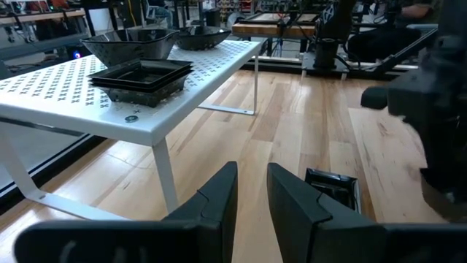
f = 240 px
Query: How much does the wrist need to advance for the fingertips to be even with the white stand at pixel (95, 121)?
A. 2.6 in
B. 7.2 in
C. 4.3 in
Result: A. 2.6 in
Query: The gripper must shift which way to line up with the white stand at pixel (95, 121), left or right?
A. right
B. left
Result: B. left
